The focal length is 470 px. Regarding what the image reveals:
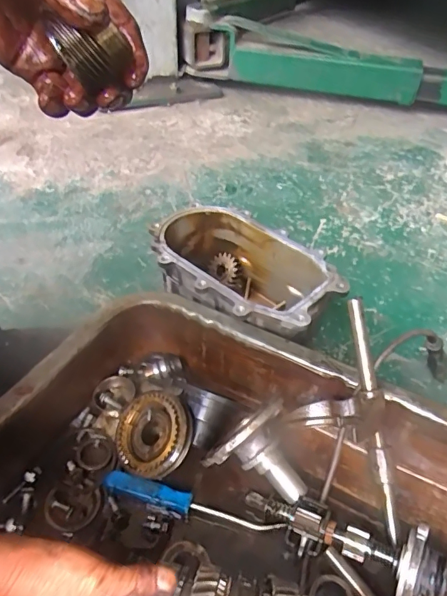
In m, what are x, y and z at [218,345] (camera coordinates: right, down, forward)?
(-0.006, 0.058, 0.576)

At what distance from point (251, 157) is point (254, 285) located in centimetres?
50.1

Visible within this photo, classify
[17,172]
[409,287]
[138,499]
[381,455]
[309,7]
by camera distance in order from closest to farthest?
1. [381,455]
2. [138,499]
3. [409,287]
4. [17,172]
5. [309,7]

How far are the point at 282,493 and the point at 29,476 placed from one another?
269 millimetres

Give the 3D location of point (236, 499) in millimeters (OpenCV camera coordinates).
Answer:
(13, 218, 508)

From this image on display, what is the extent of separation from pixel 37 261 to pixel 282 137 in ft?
2.257

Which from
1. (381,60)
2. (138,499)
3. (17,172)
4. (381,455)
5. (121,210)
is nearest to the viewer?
(381,455)

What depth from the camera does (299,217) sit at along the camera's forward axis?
0.911m

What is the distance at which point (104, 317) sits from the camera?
1.844 ft

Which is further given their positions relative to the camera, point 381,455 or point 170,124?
point 170,124

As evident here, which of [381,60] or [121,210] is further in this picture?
[381,60]

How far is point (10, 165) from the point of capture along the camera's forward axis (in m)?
1.027

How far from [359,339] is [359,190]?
58.8 centimetres

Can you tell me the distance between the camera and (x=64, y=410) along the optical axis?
54.9 cm

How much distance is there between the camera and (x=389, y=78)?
46.49 inches

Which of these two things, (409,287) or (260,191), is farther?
(260,191)

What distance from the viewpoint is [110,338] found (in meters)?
0.581

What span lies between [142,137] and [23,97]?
390 mm

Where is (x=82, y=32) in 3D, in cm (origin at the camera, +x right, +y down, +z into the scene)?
(-7.1, -13.5, 24.0)

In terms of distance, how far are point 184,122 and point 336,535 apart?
42.58 inches

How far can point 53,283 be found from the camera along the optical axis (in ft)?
2.518

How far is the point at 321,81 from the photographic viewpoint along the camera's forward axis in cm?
126.1

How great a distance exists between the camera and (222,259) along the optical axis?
71.7cm
